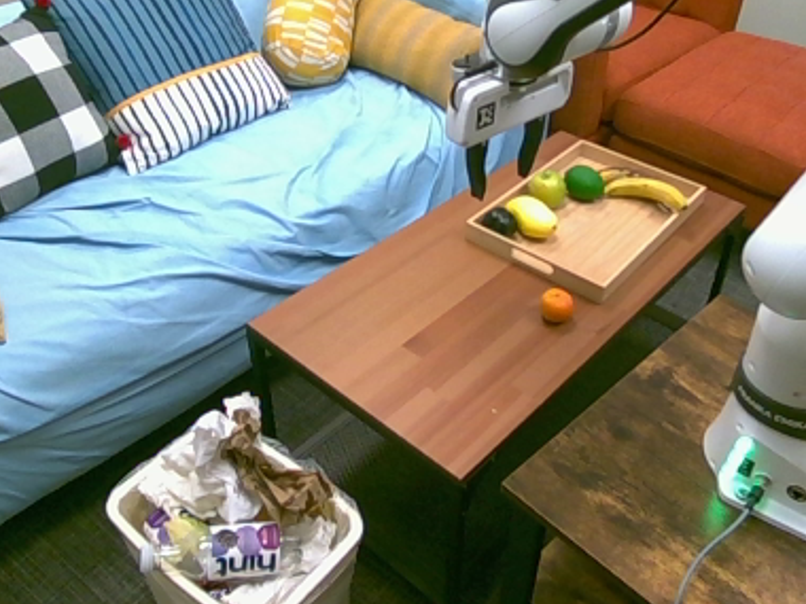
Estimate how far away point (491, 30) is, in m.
0.889
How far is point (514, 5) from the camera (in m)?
0.861
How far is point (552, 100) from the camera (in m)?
1.114
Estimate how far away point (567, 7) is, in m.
0.826
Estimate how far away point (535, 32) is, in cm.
85.4
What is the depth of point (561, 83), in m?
1.110
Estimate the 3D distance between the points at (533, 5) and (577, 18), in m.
0.051
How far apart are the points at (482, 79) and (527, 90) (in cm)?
7.8
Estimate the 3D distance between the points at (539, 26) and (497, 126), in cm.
22.6
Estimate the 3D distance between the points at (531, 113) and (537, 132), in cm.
4.8
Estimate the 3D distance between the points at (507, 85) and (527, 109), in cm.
6.0
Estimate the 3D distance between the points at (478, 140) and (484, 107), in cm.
4.9
